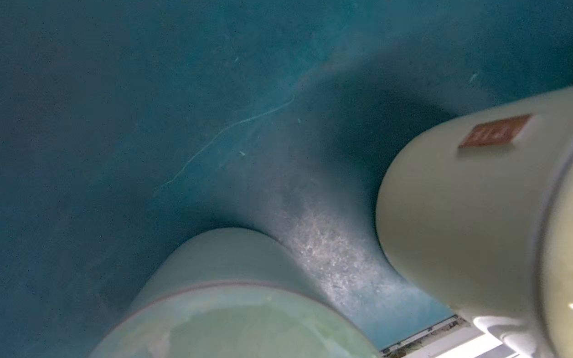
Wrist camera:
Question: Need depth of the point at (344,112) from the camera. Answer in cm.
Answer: Around 15.0 centimetres.

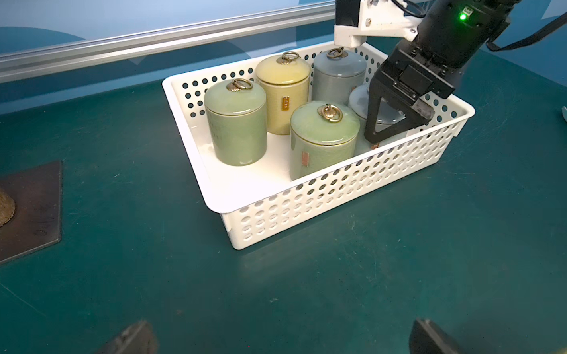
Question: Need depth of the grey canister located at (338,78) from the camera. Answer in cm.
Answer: Around 37.9 centimetres.

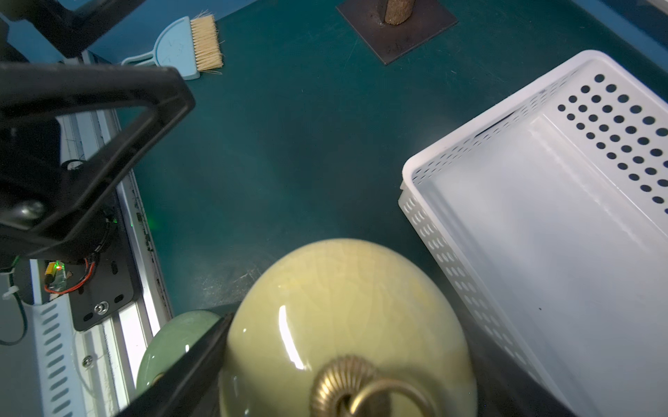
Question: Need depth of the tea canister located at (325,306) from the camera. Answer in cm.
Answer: Around 7.3 centimetres.

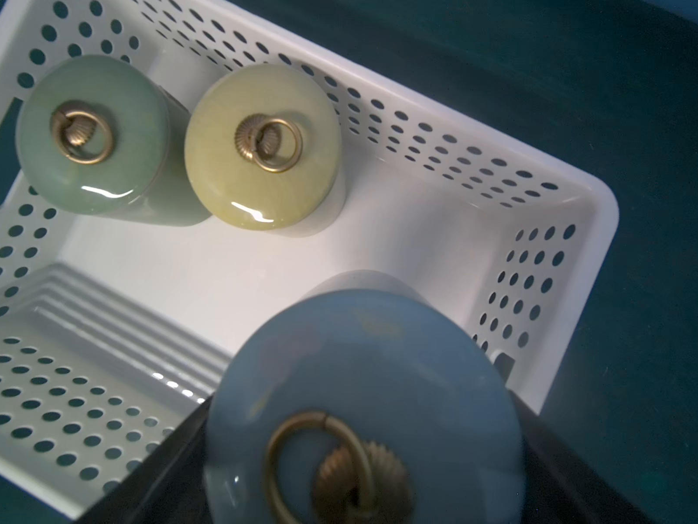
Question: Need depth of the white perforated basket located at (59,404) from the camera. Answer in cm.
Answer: Around 18.6 centimetres.

